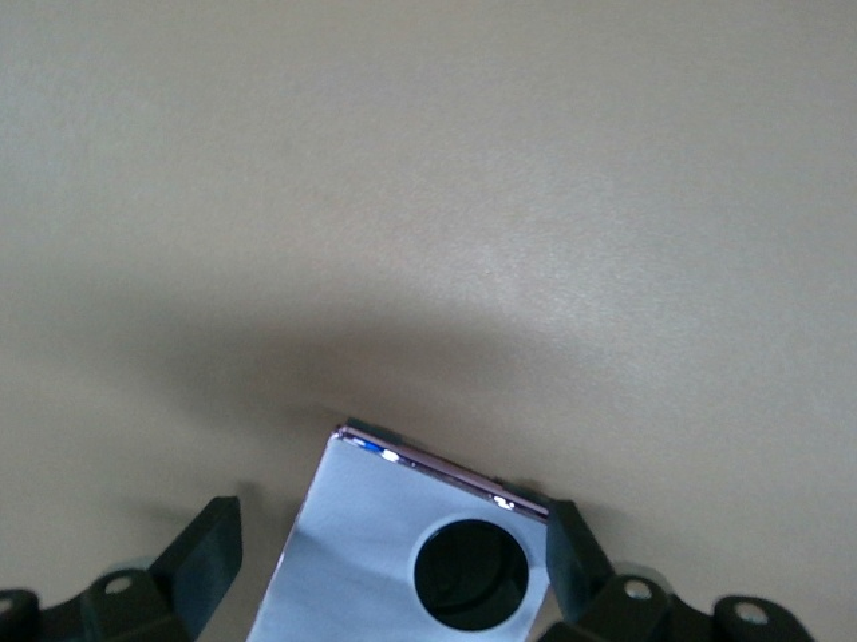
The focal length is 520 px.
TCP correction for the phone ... Right by 0.2 inches, down by 0.1 inches
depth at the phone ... 5.8 inches
